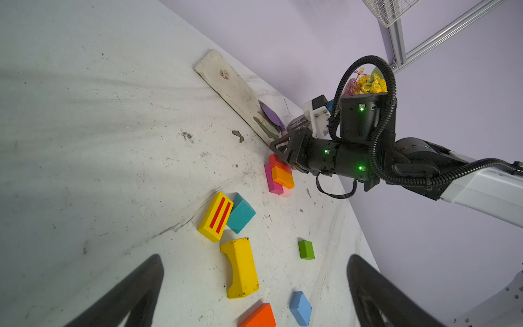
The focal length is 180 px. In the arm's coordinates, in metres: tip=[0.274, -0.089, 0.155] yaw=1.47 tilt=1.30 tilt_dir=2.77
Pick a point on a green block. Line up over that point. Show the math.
Green block: at (304, 244)
Spot straight below the gripper: (149, 299)
Gap right in the image ≈ 0.257 m
Gap up in the image ≈ 0.100 m
Image right, in the arm's axes = (cos(yaw), sin(yaw)) = (cos(1.47), sin(1.47)) = (0.101, 0.995)
Image up, in the arm's axes = (-sin(yaw), cos(yaw)) = (-0.995, 0.101)
Move = gap right × image right + gap up × image up = 0.257 × (0.101, 0.995) + 0.100 × (-0.995, 0.101) = (-0.074, 0.266) m
Target = tip + move = (0.274, -0.089) + (-0.074, 0.266) = (0.200, 0.177) m
Length of the move = √((-0.074)² + 0.266²) = 0.276 m
Lined up before moving (within 0.02 m)? 0.276 ≥ 0.02, so no
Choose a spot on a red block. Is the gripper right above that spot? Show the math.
Red block: at (262, 317)
Spot straight below the gripper: (149, 299)
Gap right in the image ≈ 0.137 m
Gap up in the image ≈ -0.009 m
Image right, in the arm's axes = (cos(yaw), sin(yaw)) = (cos(1.47), sin(1.47)) = (0.101, 0.995)
Image up, in the arm's axes = (-sin(yaw), cos(yaw)) = (-0.995, 0.101)
Move = gap right × image right + gap up × image up = 0.137 × (0.101, 0.995) + (-0.009) × (-0.995, 0.101) = (0.023, 0.135) m
Target = tip + move = (0.274, -0.089) + (0.023, 0.135) = (0.297, 0.046) m
Length of the move = √(0.023² + 0.135²) = 0.137 m
Lined up (within 0.02 m)? 0.137 ≥ 0.02, so no
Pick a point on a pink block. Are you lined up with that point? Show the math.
Pink block: at (274, 187)
Spot straight below the gripper: (149, 299)
Gap right in the image ≈ 0.173 m
Gap up in the image ≈ 0.183 m
Image right, in the arm's axes = (cos(yaw), sin(yaw)) = (cos(1.47), sin(1.47)) = (0.101, 0.995)
Image up, in the arm's axes = (-sin(yaw), cos(yaw)) = (-0.995, 0.101)
Move = gap right × image right + gap up × image up = 0.173 × (0.101, 0.995) + 0.183 × (-0.995, 0.101) = (-0.165, 0.191) m
Target = tip + move = (0.274, -0.089) + (-0.165, 0.191) = (0.109, 0.102) m
Length of the move = √((-0.165)² + 0.191²) = 0.252 m
Lined up (within 0.02 m)? 0.252 ≥ 0.02, so no
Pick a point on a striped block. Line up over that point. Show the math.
Striped block: at (213, 224)
Spot straight below the gripper: (149, 299)
Gap right in the image ≈ 0.046 m
Gap up in the image ≈ 0.076 m
Image right, in the arm's axes = (cos(yaw), sin(yaw)) = (cos(1.47), sin(1.47)) = (0.101, 0.995)
Image up, in the arm's axes = (-sin(yaw), cos(yaw)) = (-0.995, 0.101)
Move = gap right × image right + gap up × image up = 0.046 × (0.101, 0.995) + 0.076 × (-0.995, 0.101) = (-0.071, 0.053) m
Target = tip + move = (0.274, -0.089) + (-0.071, 0.053) = (0.203, -0.036) m
Length of the move = √((-0.071)² + 0.053²) = 0.089 m
Lined up before moving (within 0.02 m)? 0.089 ≥ 0.02, so no
